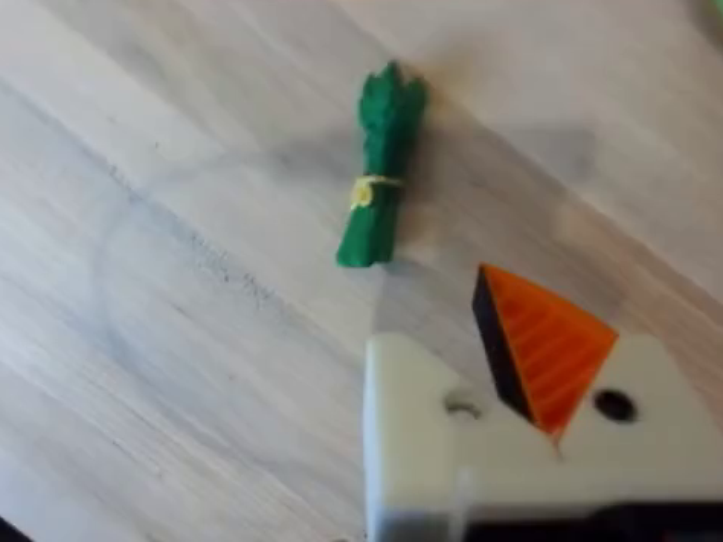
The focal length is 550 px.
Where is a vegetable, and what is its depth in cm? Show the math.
Location: (379, 167)
Endpoints: (356, 266), (400, 66)
Apparent size = √((400 - 356)² + (266 - 66)²) = 205 px
True size ≈ 11.0 cm
Distance = focal length · true size / apparent size = 550 · 11.0 / 205 = 29.5 cm
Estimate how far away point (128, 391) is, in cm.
33.6
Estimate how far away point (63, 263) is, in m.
0.334
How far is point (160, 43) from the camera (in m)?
0.315
